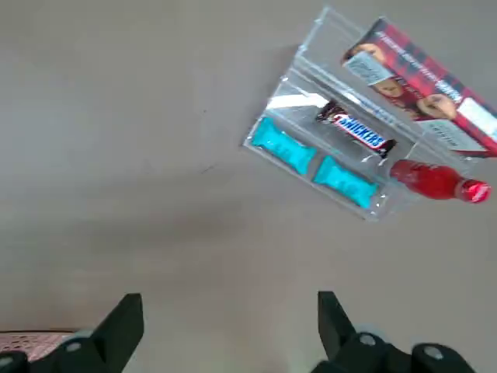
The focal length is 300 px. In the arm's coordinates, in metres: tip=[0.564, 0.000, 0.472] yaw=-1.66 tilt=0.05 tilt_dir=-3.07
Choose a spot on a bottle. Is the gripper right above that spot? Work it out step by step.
Bottle: pixel (436, 182)
Going straight down, the gripper lands at: (244, 177)
Gap right in the picture: about 0.274 m
Gap up in the picture: about 0.016 m
Picture right, in the arm's axes = (cos(yaw), sin(yaw)) = (cos(-1.66), sin(-1.66)) = (-0.089, -0.996)
Picture up, in the arm's axes = (-sin(yaw), cos(yaw)) = (0.996, -0.089)
Move = gap right * picture right + gap up * picture up = 0.274 * (-0.089, -0.996) + 0.016 * (0.996, -0.089) = (-0.008, -0.274) m
Target = tip + move = (0.564, 0.000) + (-0.008, -0.274) = (0.556, -0.274) m
Length of the move = sqrt((-0.008)^2 + (-0.274)^2) = 0.274 m
Lined up (within 0.02 m)? 0.274 >= 0.02, so no
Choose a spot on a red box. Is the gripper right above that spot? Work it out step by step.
Red box: pixel (394, 66)
Going straight down, the gripper lands at: (244, 177)
Gap right in the picture: about 0.189 m
Gap up in the picture: about 0.165 m
Picture right, in the arm's axes = (cos(yaw), sin(yaw)) = (cos(-1.66), sin(-1.66)) = (-0.089, -0.996)
Picture up, in the arm's axes = (-sin(yaw), cos(yaw)) = (0.996, -0.089)
Move = gap right * picture right + gap up * picture up = 0.189 * (-0.089, -0.996) + 0.165 * (0.996, -0.089) = (0.148, -0.203) m
Target = tip + move = (0.564, 0.000) + (0.148, -0.203) = (0.712, -0.203) m
Length of the move = sqrt(0.148^2 + (-0.203)^2) = 0.251 m
Lined up (within 0.02 m)? 0.251 >= 0.02, so no
